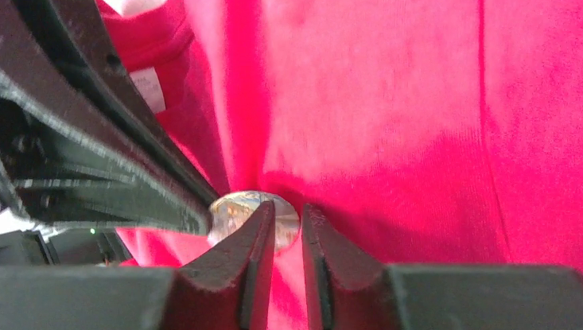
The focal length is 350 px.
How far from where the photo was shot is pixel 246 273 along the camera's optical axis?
73 millimetres

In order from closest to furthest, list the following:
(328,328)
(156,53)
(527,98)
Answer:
1. (328,328)
2. (527,98)
3. (156,53)

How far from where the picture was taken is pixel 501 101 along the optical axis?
8.1cm

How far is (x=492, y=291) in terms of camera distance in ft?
0.10

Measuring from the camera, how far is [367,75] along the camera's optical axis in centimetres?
10.7

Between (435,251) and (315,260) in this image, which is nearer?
(315,260)

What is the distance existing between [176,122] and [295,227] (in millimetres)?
93

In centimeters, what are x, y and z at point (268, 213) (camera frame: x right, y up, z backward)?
(-0.8, -1.8, -12.5)

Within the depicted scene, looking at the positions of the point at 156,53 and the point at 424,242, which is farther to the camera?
the point at 156,53

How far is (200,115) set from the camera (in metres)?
0.18

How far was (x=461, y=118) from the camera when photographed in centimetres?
8.9

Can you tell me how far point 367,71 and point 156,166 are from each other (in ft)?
0.30

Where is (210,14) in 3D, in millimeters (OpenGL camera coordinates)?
(-35, 64, -147)

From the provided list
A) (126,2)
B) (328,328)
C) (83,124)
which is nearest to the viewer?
(328,328)

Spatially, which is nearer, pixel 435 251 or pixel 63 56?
pixel 435 251

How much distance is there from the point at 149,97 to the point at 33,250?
0.38 meters

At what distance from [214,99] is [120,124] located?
0.143 ft

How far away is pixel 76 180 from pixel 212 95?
7.0 centimetres

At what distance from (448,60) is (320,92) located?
0.151ft

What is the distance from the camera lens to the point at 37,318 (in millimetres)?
31

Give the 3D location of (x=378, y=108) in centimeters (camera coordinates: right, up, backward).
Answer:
(2.7, 1.8, -10.7)

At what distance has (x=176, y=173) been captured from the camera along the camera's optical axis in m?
0.15

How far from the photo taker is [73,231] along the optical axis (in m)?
0.47
